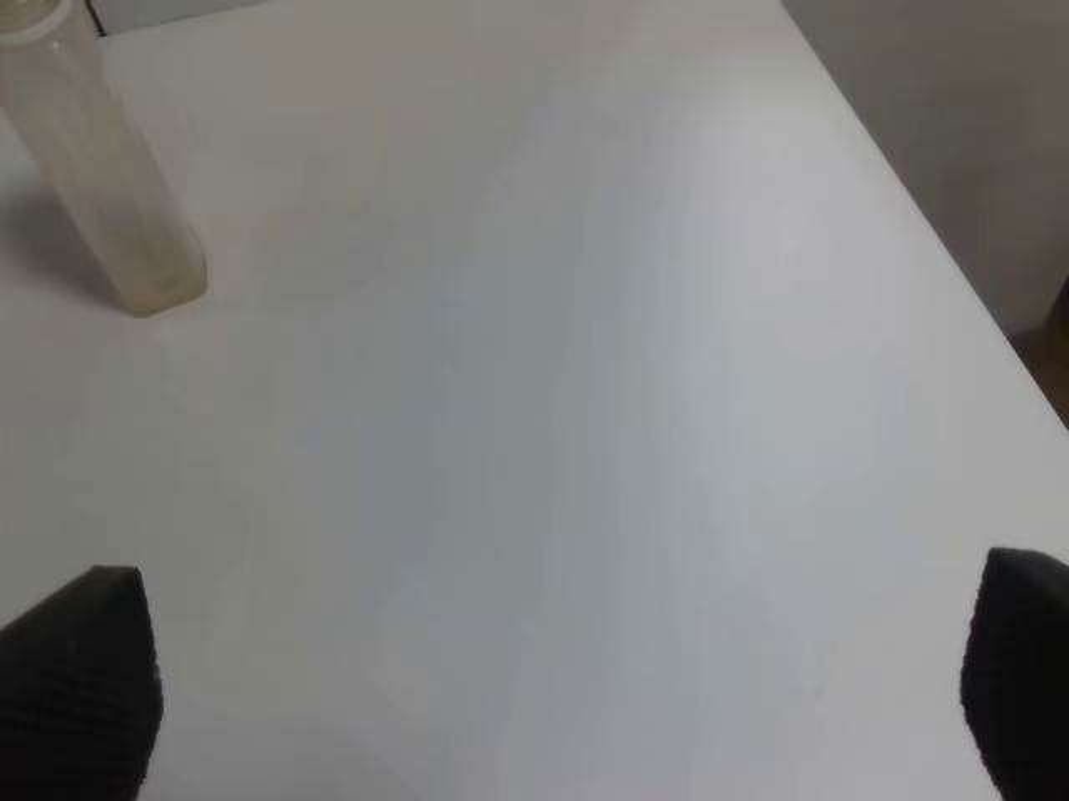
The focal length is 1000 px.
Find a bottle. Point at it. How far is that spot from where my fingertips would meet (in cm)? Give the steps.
Where the fingertips would meet: pixel (569, 664), depth ≈ 12.0 cm
Bottle: pixel (102, 184), depth ≈ 43.2 cm
Forward = object depth − fingertip depth = 43.2 − 12.0 = 31.2 cm
Right of the fingertips ≈ -18.7 cm
Down from the fingertips ≈ -12.5 cm
Distance = √(forward² + right² + down²) = √(31.2² + (-18.7)² + (-12.5)²) = 38.5 cm
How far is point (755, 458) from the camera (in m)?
0.402
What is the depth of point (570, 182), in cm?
51.7
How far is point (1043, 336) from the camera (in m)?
1.290
